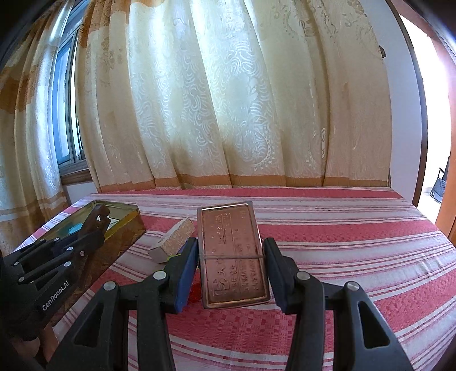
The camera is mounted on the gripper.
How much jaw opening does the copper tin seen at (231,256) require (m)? 0.040 m
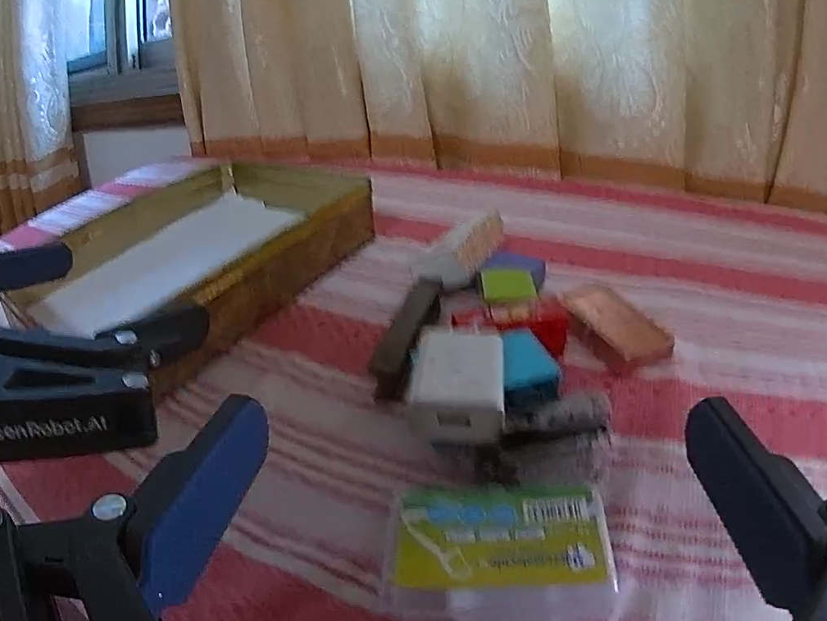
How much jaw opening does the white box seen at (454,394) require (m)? 0.035 m
